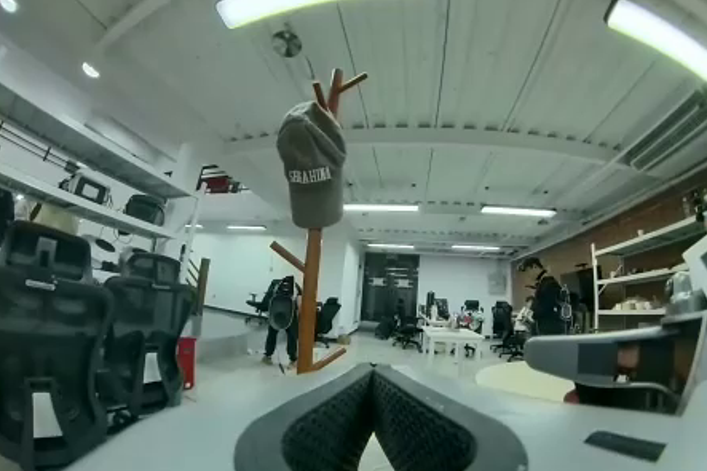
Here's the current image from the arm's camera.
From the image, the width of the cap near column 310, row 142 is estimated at 12 centimetres.
